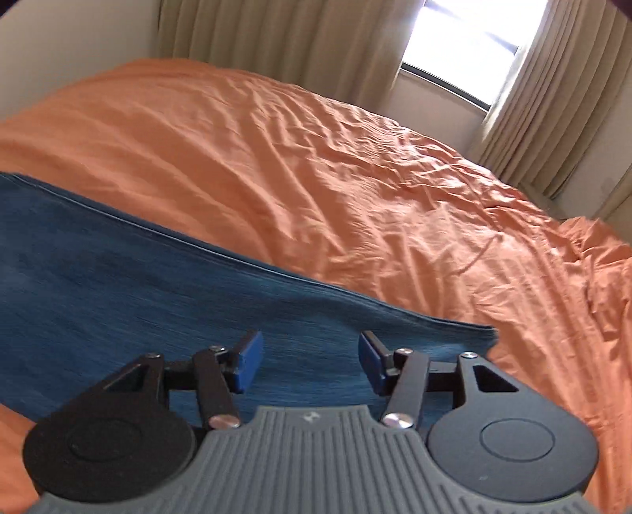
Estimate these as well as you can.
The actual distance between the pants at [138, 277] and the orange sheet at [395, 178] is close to 483 millimetres.
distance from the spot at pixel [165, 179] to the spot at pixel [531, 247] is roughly 729 millimetres
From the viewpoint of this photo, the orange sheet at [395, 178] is 551 millimetres away.
